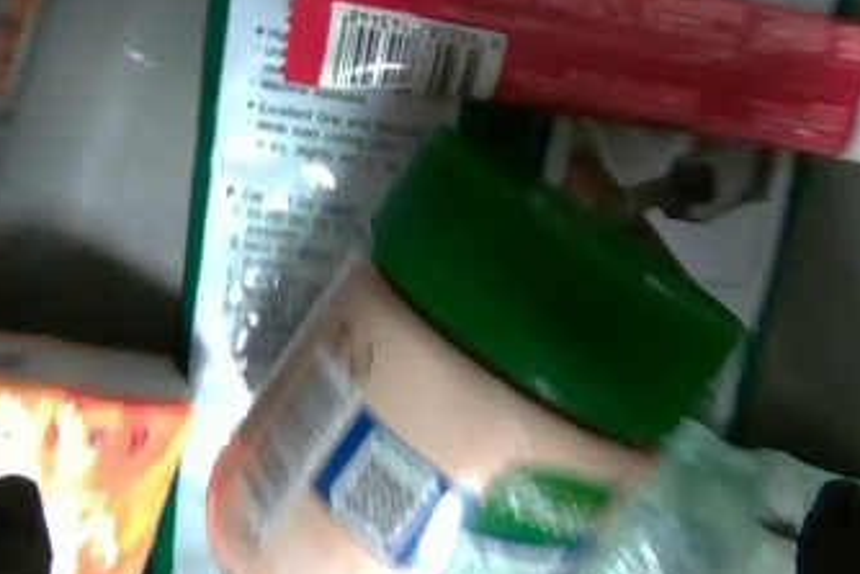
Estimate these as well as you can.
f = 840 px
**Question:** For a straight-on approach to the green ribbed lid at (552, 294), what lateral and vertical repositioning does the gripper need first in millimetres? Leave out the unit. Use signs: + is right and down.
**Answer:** [20, -10]

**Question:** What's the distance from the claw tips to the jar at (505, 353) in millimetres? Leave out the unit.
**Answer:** 34

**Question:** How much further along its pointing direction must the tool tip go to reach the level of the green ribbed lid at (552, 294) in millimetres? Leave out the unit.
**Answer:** 35

